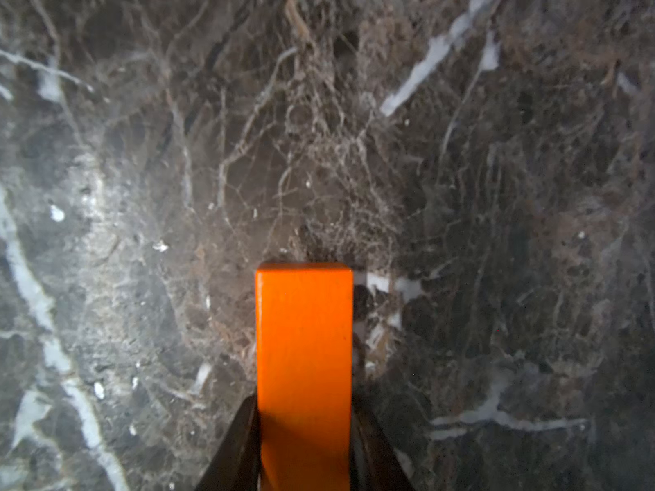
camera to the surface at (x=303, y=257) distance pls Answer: The depth is 94 mm.
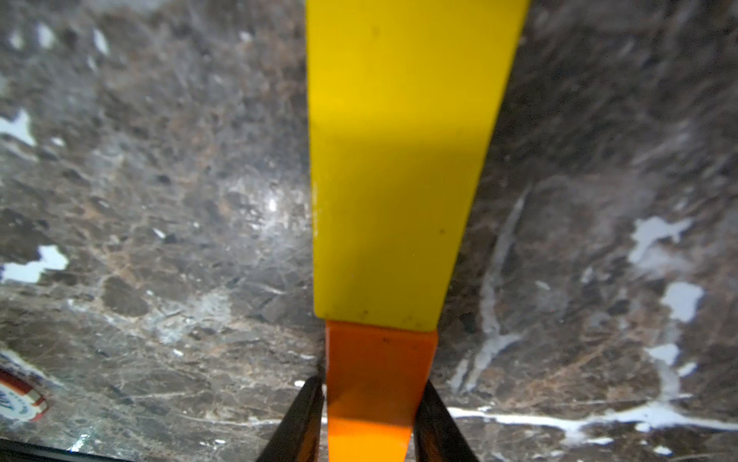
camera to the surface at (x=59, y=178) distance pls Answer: The depth is 68 mm.
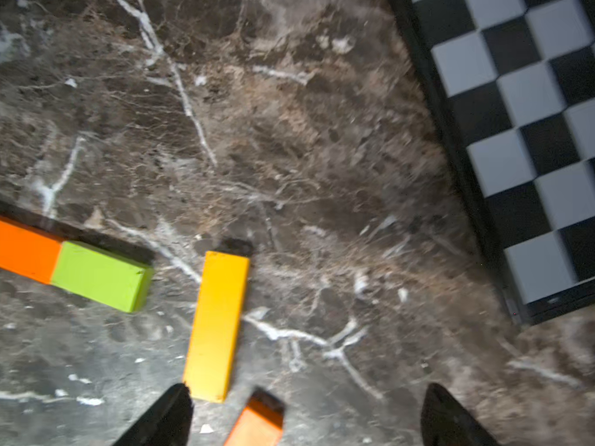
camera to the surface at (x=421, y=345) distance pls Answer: The depth is 201 mm.
